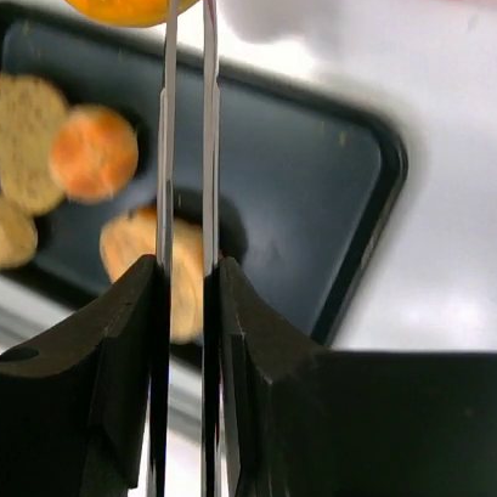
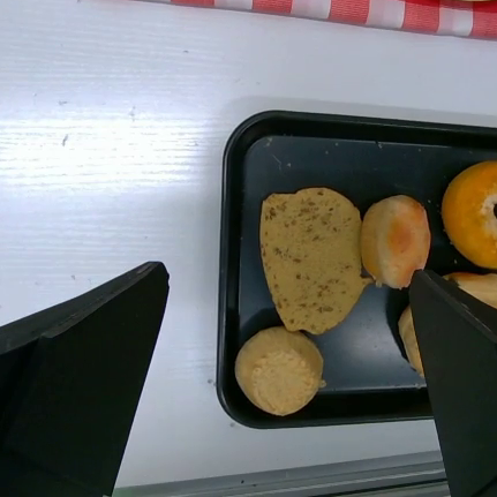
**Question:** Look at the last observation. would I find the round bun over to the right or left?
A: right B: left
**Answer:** A

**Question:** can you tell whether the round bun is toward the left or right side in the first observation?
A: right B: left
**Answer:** B

